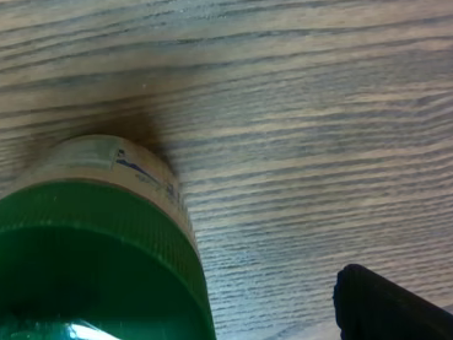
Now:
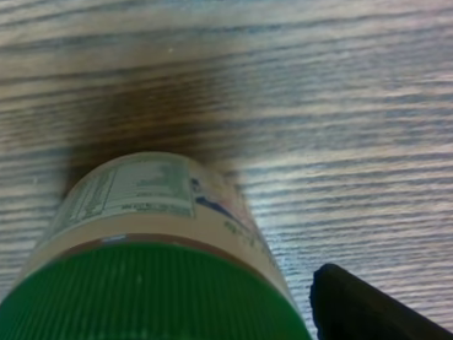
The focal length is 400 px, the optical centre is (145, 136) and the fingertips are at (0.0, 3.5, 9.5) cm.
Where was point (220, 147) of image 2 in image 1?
[187, 161]
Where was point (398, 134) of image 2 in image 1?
[328, 145]
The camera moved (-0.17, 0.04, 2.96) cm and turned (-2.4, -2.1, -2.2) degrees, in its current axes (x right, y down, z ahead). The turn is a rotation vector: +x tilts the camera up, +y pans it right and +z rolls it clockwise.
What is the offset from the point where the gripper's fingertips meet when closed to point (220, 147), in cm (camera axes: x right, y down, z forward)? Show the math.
Same point in image 1: (187, 161)
Lens distortion: small
Corrected for the turn = (187, 161) rotated by (2.4, 2.1, 2.2) degrees = (201, 146)
Shift in x = 201 - 220 = -19 px
Pixels from centre = 201 - 145 = 56 px
Depth = (focal length · move right - pixels from centre · move ahead) / shift = (400 · (-0.17) - 56 · 2.96) / (-19) = (-68 - 165.76) / (-19) = -233.76 / (-19) = 12.3 cm
Right of the camera = (x - centre x) · depth / focal length = (220 - 145) · 12.3 / 400 = 2.3 cm
Down from the camera = (y - centre y) · depth / focal length = (147 - 136) · 12.3 / 400 = 0.3 cm
From the fingertips = (right, down, depth) - fingertips = (2.3, 0.3, 12.3) - (0.0, 3.5, 9.5) = (2.3, -3.2, 2.8) cm
Between the fingers? no
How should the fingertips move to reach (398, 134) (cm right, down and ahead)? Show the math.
Same point in image 1: (328, 145)
Lens distortion: small
Corrected for the turn = (328, 145) rotated by (2.4, 2.1, 2.2) degrees = (346, 136)
Shift in x = 346 - 398 = -52 px
Pixels from centre = 346 - 145 = 201 px
Depth = (focal length · move right - pixels from centre · move ahead) / shift = (400 · (-0.17) - 201 · 2.96) / (-52) = (-68 - 594.96) / (-52) = -662.96 / (-52) = 12.7 cm
Right of the camera = (x - centre x) · depth / focal length = (398 - 145) · 12.7 / 400 = 8.0 cm
Down from the camera = (y - centre y) · depth / focal length = (134 - 136) · 12.7 / 400 = -0.1 cm
From the fingertips = (right, down, depth) - fingertips = (8.0, -0.1, 12.7) - (0.0, 3.5, 9.5) = (8.0, -3.6, 3.2) cm
Between the fingers? no
